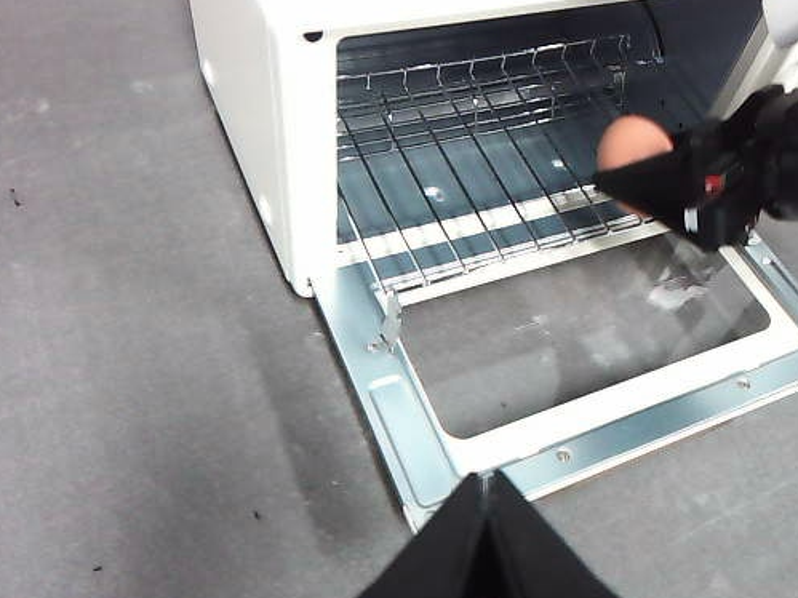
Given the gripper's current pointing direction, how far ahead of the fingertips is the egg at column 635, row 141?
roughly 32.8 cm
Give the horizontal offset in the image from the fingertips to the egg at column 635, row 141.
right by 8.5 cm
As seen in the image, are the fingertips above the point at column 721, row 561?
yes
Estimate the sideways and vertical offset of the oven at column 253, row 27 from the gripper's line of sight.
left by 9.7 cm, then up by 7.7 cm
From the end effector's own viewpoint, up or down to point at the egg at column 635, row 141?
up
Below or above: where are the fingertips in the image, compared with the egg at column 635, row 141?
below
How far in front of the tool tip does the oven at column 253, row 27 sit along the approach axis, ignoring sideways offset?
roughly 21.8 cm
